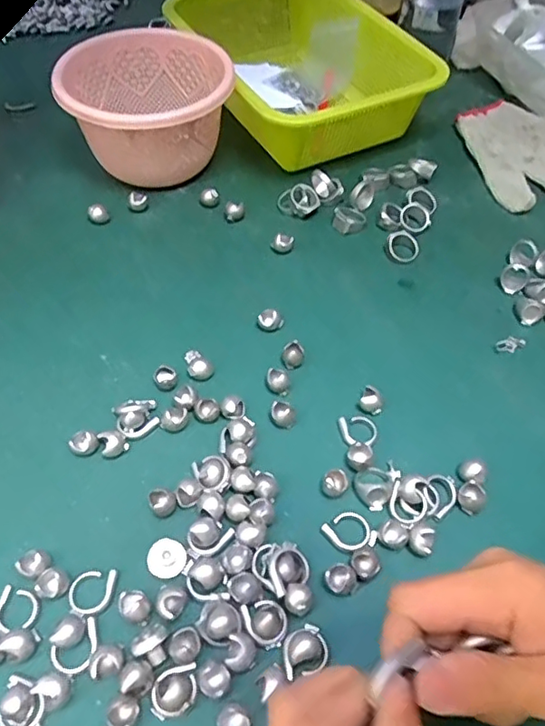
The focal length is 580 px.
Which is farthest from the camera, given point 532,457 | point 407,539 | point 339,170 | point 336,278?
point 339,170

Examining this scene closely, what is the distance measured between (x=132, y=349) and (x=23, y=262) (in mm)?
138

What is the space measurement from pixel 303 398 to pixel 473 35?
1.742 ft

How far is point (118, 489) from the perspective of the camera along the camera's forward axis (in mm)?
355

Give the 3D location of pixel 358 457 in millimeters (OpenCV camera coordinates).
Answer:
(54, 59, 362)

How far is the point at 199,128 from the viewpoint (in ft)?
1.619

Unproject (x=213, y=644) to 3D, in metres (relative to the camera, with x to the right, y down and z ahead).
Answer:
(-0.030, 0.145, 0.298)

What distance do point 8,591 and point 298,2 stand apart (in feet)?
2.214

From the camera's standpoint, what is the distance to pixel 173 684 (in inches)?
11.07

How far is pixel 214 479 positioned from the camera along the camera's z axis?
1.142 ft

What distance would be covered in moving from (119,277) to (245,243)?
0.112 metres

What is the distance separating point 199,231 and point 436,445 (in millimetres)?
273

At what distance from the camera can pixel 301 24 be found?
0.686 meters

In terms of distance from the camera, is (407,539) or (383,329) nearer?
(407,539)

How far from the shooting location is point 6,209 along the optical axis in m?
0.515

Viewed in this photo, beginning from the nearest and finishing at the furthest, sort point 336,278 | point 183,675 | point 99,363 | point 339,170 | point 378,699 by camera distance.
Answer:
point 378,699 < point 183,675 < point 99,363 < point 336,278 < point 339,170

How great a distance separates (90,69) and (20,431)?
351 mm

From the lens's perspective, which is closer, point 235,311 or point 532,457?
point 532,457

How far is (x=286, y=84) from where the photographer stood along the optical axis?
634mm

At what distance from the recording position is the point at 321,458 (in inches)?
14.47

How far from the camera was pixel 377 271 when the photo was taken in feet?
1.569

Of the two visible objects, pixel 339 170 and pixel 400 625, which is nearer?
pixel 400 625

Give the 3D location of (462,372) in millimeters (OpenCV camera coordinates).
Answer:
(135, 7, 412)
